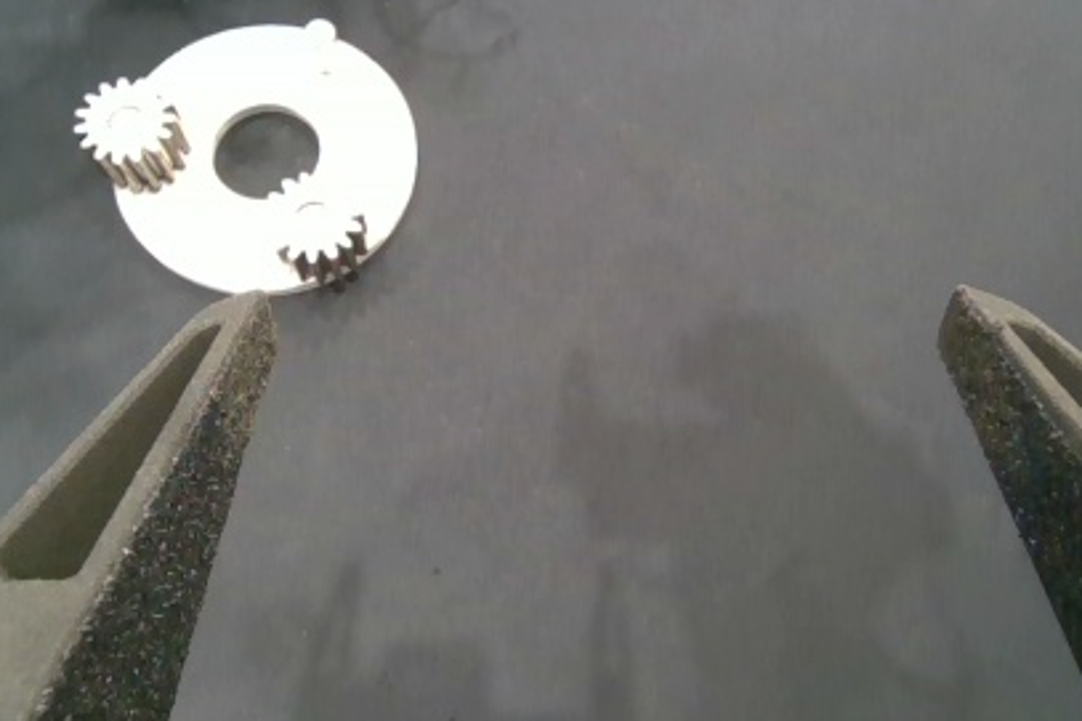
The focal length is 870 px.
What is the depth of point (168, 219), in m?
0.39
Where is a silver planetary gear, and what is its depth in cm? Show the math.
Pixel: (128, 126)
Edges: (97, 91), (171, 177)
Apparent span = sqrt((171 - 97)^2 + (177 - 91)^2) = 113 px
True span ≈ 4.9 cm
Depth = focal length * true span / apparent span = 870 * 4.9 / 113 = 37.7 cm
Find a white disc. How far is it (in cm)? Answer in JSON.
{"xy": [259, 70], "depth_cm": 40.7}
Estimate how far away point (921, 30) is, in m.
0.46
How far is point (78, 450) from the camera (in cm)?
9.0
